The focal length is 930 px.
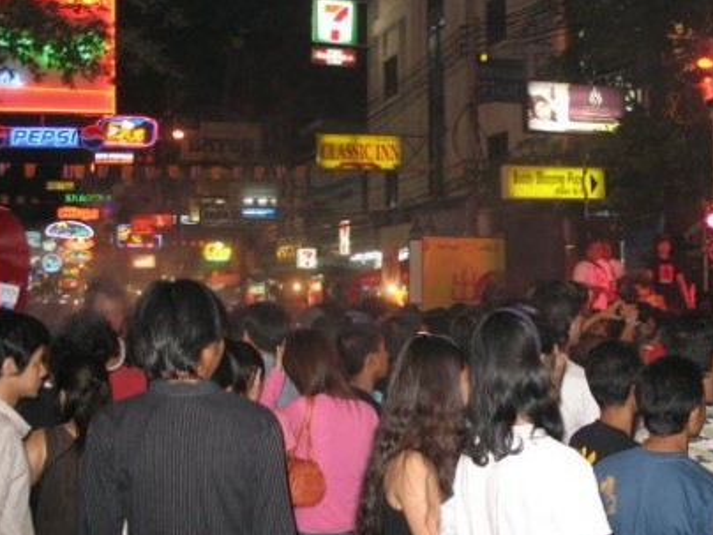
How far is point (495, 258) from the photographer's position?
21255 mm

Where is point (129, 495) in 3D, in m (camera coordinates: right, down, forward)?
(-0.78, 0.79, 3.35)

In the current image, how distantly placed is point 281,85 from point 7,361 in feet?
151

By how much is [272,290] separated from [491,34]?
15952 mm

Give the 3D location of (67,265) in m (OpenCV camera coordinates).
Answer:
(-15.76, -0.15, 52.73)

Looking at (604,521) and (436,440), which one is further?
(436,440)

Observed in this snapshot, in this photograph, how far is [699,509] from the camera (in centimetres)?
357

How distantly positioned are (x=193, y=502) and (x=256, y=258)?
4760cm

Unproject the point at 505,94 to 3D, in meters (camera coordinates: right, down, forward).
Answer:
(3.18, -3.69, 19.52)

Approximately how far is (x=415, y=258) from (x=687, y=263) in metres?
5.94

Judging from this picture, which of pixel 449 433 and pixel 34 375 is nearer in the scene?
pixel 449 433

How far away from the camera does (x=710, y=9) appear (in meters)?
16.8

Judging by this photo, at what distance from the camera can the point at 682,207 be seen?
20.0 meters

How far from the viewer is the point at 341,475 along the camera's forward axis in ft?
16.4

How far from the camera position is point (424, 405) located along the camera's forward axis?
371 cm

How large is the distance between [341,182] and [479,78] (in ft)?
72.5

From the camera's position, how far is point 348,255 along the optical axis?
37.8 m

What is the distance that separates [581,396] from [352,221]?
32.6 m

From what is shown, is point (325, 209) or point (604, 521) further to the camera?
point (325, 209)

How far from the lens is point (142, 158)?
31.7 metres

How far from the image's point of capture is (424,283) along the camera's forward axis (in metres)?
20.4

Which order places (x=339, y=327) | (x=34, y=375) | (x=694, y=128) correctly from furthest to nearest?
(x=694, y=128), (x=339, y=327), (x=34, y=375)

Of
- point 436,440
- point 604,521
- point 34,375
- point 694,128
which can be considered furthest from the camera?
point 694,128
